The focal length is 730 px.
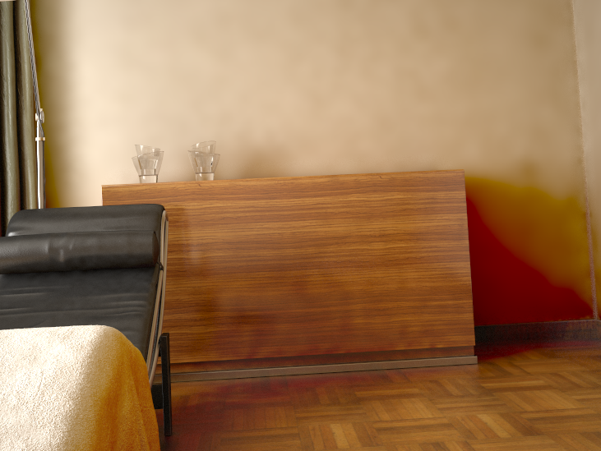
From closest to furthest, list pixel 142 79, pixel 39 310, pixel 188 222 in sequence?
pixel 39 310 < pixel 188 222 < pixel 142 79

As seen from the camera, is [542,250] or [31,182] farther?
[542,250]

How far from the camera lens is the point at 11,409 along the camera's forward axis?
136 cm

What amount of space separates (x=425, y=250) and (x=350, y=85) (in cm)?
99

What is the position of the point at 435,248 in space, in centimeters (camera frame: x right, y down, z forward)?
(62, 10, 339)

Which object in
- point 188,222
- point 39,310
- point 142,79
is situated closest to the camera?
point 39,310

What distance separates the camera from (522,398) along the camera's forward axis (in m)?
2.83

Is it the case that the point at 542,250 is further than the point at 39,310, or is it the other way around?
the point at 542,250

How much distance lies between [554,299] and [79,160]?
8.46 ft

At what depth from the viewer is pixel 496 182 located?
3856 mm

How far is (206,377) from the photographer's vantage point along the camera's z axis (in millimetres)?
3344

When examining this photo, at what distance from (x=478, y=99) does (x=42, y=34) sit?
7.59ft

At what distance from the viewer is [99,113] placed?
3699 millimetres

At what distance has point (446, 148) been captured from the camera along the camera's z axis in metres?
3.83

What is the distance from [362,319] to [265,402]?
667 millimetres

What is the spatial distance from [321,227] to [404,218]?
0.39 meters

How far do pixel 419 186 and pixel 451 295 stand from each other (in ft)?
1.70

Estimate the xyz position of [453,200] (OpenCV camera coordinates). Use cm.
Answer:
(71, -12, 339)

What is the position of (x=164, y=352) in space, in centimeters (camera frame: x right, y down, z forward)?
(-47, 43, 253)

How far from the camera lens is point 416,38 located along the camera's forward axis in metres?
3.80

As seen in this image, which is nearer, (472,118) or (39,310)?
(39,310)

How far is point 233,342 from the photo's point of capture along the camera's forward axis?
10.9ft

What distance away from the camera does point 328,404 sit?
2863 millimetres
